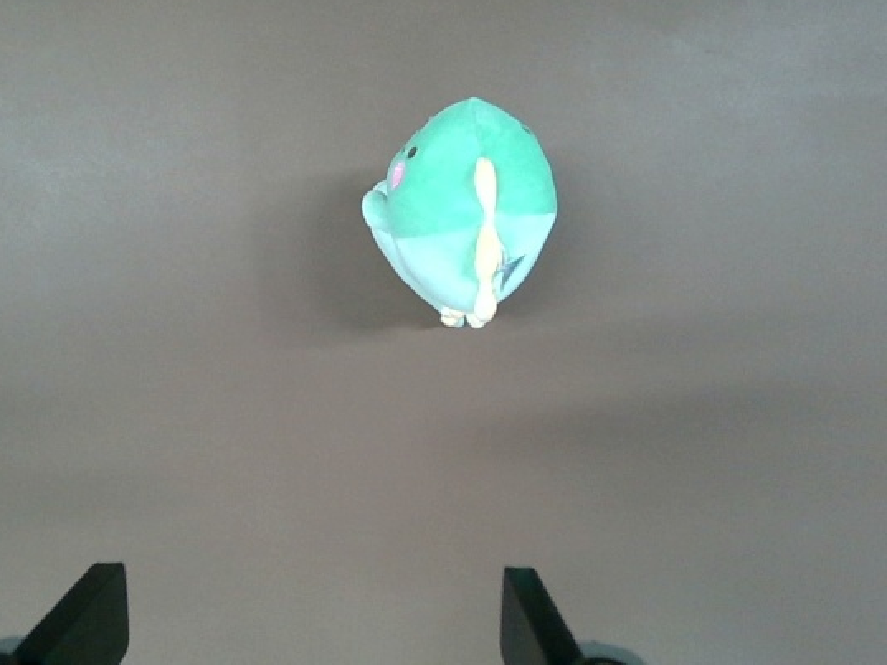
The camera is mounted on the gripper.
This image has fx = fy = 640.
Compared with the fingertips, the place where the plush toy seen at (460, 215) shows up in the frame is higher.
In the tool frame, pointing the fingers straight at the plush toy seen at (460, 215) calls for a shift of 7 centimetres right and 11 centimetres up.
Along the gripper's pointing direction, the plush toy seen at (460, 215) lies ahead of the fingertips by 21 centimetres.
